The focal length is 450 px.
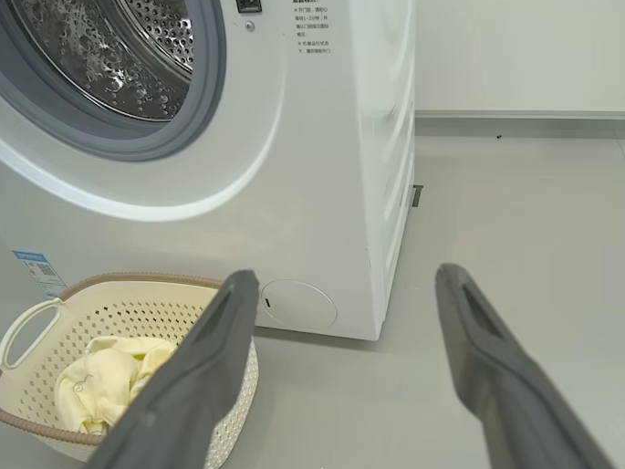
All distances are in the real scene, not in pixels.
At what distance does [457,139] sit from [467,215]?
0.312 m

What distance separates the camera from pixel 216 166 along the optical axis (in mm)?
529

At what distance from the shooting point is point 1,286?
0.912 meters

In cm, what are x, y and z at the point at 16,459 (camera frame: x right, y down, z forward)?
(-38.7, 29.5, 62.1)

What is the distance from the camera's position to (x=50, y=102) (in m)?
0.559

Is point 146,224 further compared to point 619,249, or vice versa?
point 619,249

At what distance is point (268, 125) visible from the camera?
46.6 cm

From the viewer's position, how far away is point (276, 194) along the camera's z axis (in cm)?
50.6

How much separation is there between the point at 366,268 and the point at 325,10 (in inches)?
11.46

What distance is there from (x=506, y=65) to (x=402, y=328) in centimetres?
63.8

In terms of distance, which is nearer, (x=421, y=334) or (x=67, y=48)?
(x=67, y=48)

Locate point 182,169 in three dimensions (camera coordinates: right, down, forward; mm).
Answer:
(-154, -77, 549)

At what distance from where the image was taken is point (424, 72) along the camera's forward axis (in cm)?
99.8

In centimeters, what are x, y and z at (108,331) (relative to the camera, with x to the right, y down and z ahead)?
(-29.8, 14.2, 69.2)

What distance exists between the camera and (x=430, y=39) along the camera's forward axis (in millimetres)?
950

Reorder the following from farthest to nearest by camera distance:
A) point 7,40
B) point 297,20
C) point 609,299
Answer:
point 609,299 → point 7,40 → point 297,20

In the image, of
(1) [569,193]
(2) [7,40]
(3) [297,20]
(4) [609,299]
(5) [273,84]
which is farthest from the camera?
(1) [569,193]

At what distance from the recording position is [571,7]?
2.766 feet

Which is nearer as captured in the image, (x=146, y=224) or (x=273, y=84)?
(x=273, y=84)

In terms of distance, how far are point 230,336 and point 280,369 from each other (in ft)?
1.957

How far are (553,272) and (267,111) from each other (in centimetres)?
54.4

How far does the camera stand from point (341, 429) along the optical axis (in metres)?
0.577

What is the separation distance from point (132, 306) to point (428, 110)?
763 millimetres
